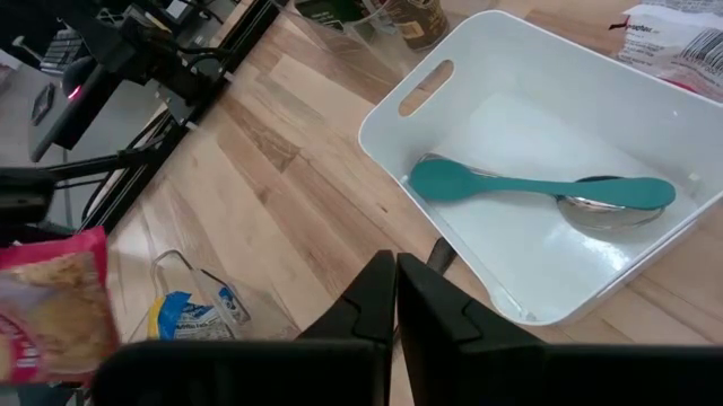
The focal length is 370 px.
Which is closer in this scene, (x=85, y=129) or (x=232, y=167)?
(x=232, y=167)

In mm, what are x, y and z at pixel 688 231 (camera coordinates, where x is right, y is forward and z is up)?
(178, 198, -14)

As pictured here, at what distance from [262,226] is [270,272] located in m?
0.064

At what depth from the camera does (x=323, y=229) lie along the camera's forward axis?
380 millimetres

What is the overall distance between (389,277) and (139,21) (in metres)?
0.629

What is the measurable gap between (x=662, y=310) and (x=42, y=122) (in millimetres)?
1348

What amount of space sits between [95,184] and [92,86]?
13.39 inches

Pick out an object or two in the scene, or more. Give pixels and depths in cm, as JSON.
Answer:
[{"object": "teal spoon", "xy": [531, 188], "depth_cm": 26.0}]

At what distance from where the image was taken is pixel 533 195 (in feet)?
0.900

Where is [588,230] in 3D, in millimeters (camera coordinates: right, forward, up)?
(152, 246, -17)

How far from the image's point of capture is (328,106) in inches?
17.96

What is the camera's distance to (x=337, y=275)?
13.69 inches

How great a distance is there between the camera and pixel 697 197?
0.709 feet

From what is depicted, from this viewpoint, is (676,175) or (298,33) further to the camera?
(298,33)

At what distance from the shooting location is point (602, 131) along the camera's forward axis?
25.5 centimetres

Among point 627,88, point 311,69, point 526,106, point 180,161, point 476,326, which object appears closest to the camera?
point 476,326

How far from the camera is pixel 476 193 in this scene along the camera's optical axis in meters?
0.294

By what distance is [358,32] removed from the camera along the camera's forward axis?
383 millimetres
